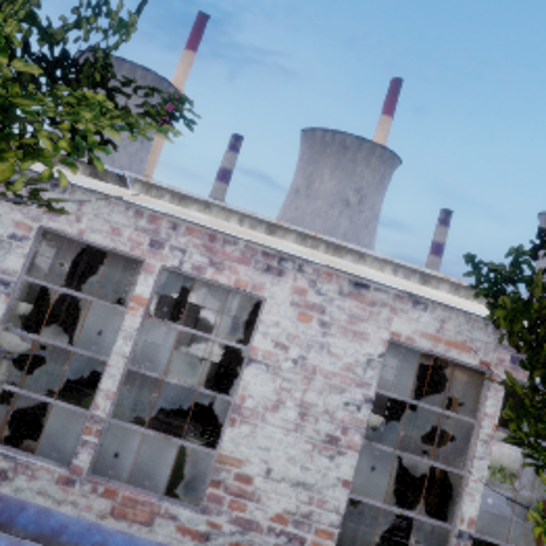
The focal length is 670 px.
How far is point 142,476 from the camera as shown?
603 inches

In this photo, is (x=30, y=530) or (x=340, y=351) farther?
(x=340, y=351)

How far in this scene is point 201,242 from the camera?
1067 centimetres

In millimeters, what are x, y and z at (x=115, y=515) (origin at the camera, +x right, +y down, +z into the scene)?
(-2214, 3295, 10531)

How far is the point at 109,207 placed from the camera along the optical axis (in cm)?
1057

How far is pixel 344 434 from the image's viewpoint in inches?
425

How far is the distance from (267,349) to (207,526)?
2562mm

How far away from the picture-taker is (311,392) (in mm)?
10765

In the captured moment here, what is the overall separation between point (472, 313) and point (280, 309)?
9.82 ft

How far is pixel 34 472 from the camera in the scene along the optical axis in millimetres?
10454

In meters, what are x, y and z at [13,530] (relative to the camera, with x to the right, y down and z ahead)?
(-2.82, 2.69, 8.17)

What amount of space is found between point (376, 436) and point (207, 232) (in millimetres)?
13325

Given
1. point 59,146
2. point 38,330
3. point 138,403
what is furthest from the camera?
point 138,403

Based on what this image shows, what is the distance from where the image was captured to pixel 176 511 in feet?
34.8

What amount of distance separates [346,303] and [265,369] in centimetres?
161

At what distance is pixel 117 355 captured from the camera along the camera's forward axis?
10553 millimetres

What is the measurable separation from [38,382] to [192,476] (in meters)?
9.82

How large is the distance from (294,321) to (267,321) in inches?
16.6

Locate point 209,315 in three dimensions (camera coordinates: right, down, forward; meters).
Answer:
(-2.96, 1.73, 32.86)

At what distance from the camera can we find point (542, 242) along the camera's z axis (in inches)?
347

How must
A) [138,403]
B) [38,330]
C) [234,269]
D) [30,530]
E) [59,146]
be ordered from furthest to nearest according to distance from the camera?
1. [138,403]
2. [38,330]
3. [234,269]
4. [30,530]
5. [59,146]

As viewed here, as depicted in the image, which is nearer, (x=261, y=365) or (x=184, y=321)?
(x=261, y=365)

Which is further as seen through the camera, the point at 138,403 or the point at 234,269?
the point at 138,403
